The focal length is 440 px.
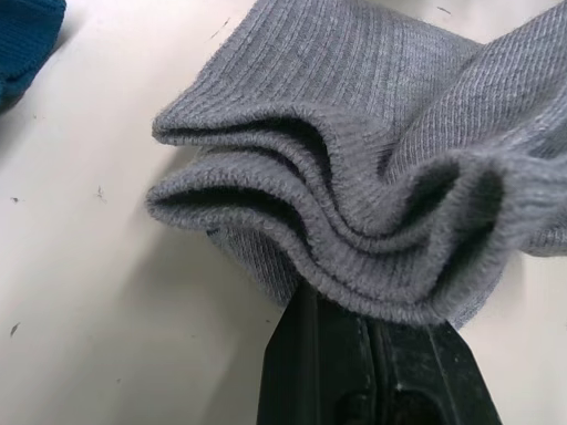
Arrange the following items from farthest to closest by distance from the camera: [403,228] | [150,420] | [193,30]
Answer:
[193,30]
[150,420]
[403,228]

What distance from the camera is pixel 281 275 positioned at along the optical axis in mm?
86

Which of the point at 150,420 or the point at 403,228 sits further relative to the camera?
the point at 150,420

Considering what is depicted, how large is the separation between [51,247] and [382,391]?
8.8cm

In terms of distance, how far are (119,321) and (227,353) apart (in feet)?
0.086

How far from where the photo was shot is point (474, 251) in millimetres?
59

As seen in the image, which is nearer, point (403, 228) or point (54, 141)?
point (403, 228)

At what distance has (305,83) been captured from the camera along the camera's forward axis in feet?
0.320

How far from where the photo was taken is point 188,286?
10.8cm

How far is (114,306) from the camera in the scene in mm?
105

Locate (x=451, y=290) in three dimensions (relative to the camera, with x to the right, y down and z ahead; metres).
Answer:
(0.024, 0.011, 0.062)

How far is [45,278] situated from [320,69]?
8.2 centimetres

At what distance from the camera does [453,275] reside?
61mm

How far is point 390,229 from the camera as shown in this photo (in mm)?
63

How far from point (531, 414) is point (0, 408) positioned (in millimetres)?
120

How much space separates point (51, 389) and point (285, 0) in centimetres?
10.2

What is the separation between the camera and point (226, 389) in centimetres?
9.9

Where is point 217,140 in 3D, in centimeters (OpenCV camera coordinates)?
(-1.1, -1.2, 7.4)

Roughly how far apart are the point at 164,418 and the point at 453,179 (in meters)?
0.080

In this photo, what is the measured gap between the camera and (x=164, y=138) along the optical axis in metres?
0.082

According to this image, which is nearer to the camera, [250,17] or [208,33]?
[250,17]

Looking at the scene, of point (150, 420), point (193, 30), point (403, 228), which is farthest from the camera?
point (193, 30)

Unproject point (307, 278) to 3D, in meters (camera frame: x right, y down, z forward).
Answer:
(0.004, 0.010, 0.065)
